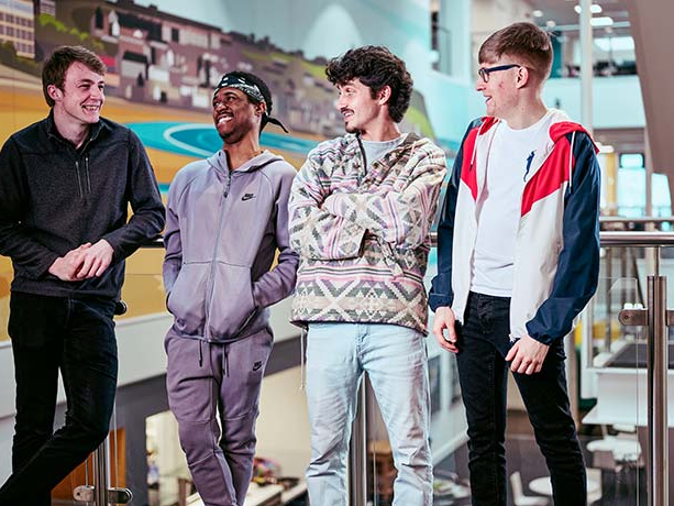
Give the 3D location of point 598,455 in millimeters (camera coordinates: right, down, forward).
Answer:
(735, 570, 2762)

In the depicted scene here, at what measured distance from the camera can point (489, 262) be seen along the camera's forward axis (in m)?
2.37

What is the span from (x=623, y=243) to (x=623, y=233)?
28mm

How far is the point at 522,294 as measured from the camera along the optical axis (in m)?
2.26

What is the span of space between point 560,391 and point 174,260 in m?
1.15

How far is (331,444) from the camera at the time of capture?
8.38 ft

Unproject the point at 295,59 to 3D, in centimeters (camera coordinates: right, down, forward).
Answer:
(-49, -226, 1157)

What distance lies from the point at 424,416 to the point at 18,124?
4613mm

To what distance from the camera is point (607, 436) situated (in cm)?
278

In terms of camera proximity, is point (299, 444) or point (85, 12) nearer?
point (299, 444)

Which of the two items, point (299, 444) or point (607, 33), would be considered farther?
point (607, 33)

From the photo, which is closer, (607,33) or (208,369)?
(208,369)

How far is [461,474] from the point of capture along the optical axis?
113 inches

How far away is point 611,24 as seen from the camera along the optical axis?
9177 mm

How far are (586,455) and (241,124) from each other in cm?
133

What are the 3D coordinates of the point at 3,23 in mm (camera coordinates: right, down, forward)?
(-2081, -1432, 6204)

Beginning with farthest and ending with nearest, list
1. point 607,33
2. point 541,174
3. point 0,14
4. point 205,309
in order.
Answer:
point 607,33, point 0,14, point 205,309, point 541,174

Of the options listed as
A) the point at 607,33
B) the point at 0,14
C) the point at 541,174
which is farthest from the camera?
the point at 607,33

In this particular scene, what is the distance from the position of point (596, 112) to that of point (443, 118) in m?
2.77

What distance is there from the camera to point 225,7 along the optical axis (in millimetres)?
9738

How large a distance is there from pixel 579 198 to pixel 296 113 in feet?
31.3

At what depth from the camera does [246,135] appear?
280cm

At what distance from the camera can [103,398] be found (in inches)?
116
